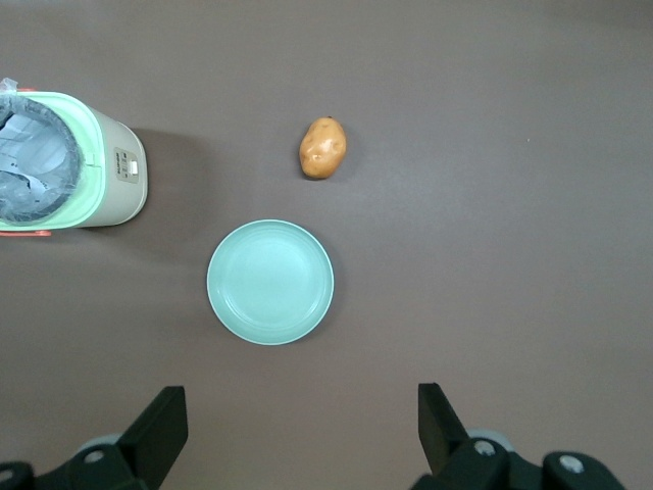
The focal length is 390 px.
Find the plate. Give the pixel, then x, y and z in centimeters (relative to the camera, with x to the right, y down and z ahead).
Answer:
[270, 281], at (-9.7, 5.7, 63.3)

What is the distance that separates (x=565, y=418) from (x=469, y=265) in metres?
0.32

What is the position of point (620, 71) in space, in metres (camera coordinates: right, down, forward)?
(0.473, -0.284, 0.636)

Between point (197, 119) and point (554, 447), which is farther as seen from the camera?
point (554, 447)

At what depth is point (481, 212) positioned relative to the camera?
2.109 feet

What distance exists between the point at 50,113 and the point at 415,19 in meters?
0.53

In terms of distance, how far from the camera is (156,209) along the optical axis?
629mm

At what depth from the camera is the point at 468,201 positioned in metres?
0.64

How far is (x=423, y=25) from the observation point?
62.4 centimetres

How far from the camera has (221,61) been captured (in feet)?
2.03

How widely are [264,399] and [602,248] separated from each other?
0.62 m

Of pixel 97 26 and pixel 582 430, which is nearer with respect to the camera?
pixel 97 26

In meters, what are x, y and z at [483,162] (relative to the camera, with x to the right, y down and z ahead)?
(0.248, -0.135, 0.638)

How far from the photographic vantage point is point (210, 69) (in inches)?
24.38

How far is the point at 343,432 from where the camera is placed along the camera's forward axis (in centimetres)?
65.8

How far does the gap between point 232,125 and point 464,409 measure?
1.994 ft

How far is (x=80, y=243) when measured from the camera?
628 millimetres
